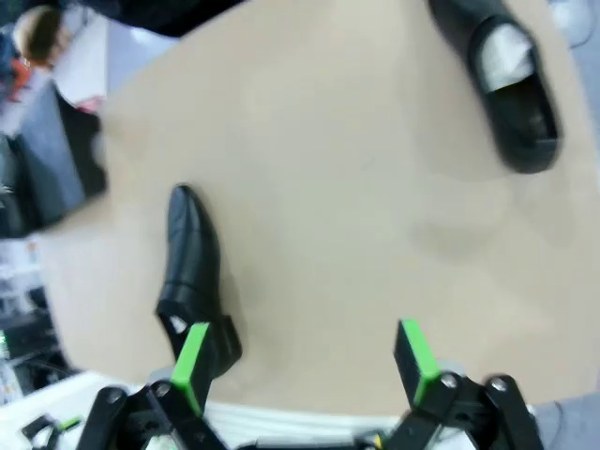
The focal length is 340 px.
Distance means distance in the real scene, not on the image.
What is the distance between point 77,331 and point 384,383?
0.76 meters

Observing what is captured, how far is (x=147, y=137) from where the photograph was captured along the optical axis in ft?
1.68

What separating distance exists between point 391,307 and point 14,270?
3.64 meters

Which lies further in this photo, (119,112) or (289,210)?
(119,112)

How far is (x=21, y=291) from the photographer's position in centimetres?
249.0

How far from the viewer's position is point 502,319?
0.32 metres

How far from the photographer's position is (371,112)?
35.9cm

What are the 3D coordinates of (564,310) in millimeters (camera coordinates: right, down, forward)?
(292, 88, 286)

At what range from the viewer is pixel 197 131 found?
46.6 cm

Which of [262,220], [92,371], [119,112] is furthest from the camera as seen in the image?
[92,371]

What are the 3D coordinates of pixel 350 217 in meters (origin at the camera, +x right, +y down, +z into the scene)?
(0.057, -0.015, 0.384)

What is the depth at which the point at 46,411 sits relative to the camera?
1236 millimetres

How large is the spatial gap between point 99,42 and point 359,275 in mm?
2643

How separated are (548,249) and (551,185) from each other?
6.8 cm

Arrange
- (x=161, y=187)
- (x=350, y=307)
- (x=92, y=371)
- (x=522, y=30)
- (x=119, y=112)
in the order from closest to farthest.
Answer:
(x=522, y=30) → (x=350, y=307) → (x=161, y=187) → (x=119, y=112) → (x=92, y=371)

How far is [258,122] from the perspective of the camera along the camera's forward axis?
16.57 inches

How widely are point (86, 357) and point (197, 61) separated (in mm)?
755

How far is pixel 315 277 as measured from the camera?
1.351ft

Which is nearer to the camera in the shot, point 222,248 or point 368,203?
point 368,203

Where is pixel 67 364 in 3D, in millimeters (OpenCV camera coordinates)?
(-2235, 1280, 2543)

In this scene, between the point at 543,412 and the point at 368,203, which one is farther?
the point at 543,412

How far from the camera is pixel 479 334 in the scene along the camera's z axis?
13.07 inches

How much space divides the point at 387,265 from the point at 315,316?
0.373 feet
